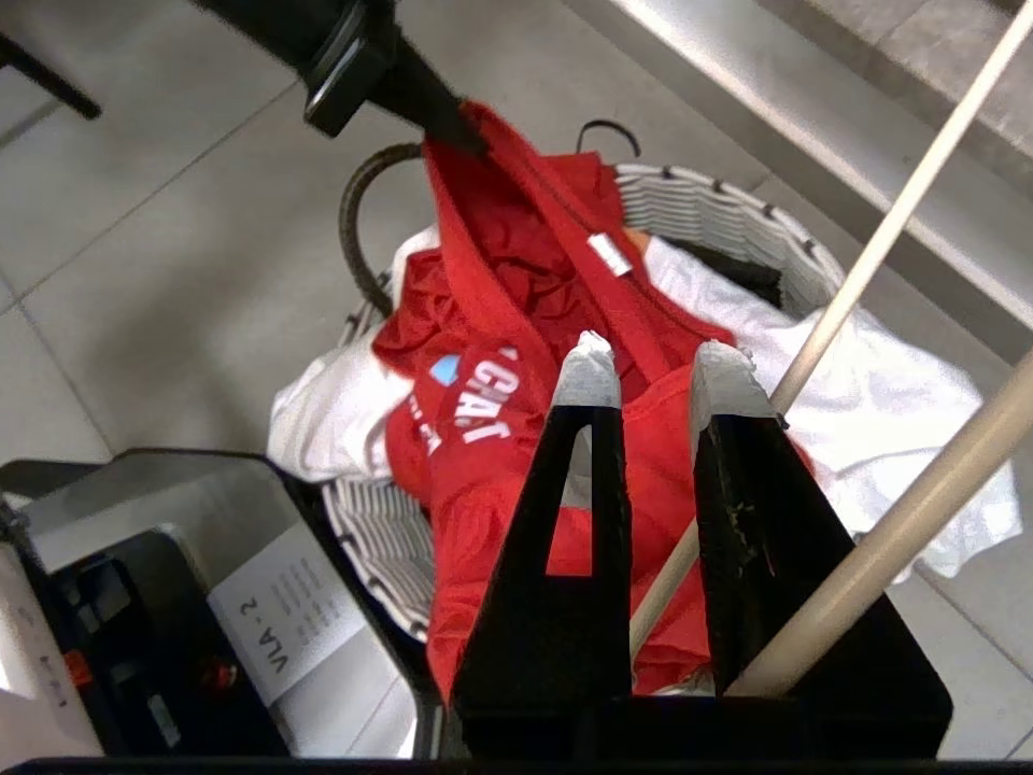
Question: the paper label at pixel (284, 606) how wide
[millimeters] Roughly is fine.
Answer: 97 mm.

Question: In this picture, how far from the camera is the paper label at pixel (284, 606) (millimeters)? Roughly is fine.
Answer: 531 mm.

Question: What is the true 3D distance from the laundry basket at pixel (691, 208) to the red garment at pixel (513, 289) (millimeters)? Roughly is fine.
Answer: 160 mm.

Question: Hey, which is nearer the camera, the laundry basket at pixel (691, 208) or the red garment at pixel (513, 289)?
Answer: The red garment.

